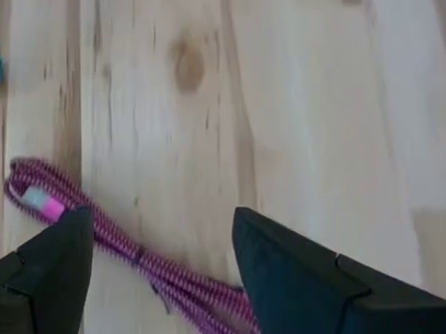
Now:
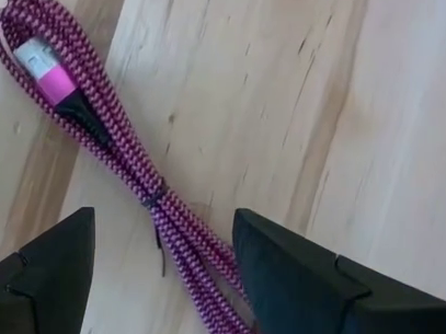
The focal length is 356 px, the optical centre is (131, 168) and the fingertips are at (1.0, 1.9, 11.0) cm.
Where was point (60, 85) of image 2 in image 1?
[55, 209]
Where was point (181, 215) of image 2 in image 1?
[162, 267]
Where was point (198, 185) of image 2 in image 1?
[169, 240]
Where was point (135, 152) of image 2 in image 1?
[114, 235]
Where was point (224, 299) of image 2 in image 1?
[221, 322]
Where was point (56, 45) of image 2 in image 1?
[44, 187]
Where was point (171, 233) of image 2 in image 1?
[160, 282]
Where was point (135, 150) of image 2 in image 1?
[113, 234]
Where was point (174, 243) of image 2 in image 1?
[165, 289]
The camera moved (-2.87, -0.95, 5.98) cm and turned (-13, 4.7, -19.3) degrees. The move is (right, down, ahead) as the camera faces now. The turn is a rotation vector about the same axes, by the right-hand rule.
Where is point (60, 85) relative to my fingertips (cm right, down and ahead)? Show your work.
Same point in image 1: (55, 209)
Lens distortion: small
Without the rotation = (55, 209) rotated by (13, -4.7, 19.3) degrees = (28, 96)
Parallax in x = 28 - 60 = -32 px
Pixels from centre = 28 - 131 = -103 px
Depth = (focal length * move right - pixels from centre * move ahead) / parallax = (356 * (-2.87) - (-103) * 5.98) / (-32) = (-1021.72 - (-615.94)) / (-32) = -405.78 / (-32) = 12.7 cm
Right of the camera = (x - centre x) * depth / focal length = (60 - 131) * 12.7 / 356 = -2.5 cm
Down from the camera = (y - centre y) * depth / focal length = (85 - 168) * 12.7 / 356 = -3.0 cm
Offset = (right, down, depth) - fingertips = (-2.5, -3.0, 12.7) - (1.0, 1.9, 11.0) = (-3.5, -4.9, 1.7) cm
Between the fingers? no
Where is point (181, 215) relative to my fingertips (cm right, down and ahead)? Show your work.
Same point in image 1: (162, 267)
Lens distortion: small
Without the rotation = (162, 267) rotated by (13, -4.7, 19.3) degrees = (113, 185)
Parallax in x = 113 - 181 = -68 px
Pixels from centre = 113 - 131 = -18 px
Depth = (focal length * move right - pixels from centre * move ahead) / parallax = (356 * (-2.87) - (-18) * 5.98) / (-68) = (-1021.72 - (-107.64)) / (-68) = -914.08 / (-68) = 13.4 cm
Right of the camera = (x - centre x) * depth / focal length = (181 - 131) * 13.4 / 356 = 1.9 cm
Down from the camera = (y - centre y) * depth / focal length = (215 - 168) * 13.4 / 356 = 1.8 cm
Offset = (right, down, depth) - fingertips = (1.9, 1.8, 13.4) - (1.0, 1.9, 11.0) = (0.9, -0.1, 2.4) cm
Between the fingers? no
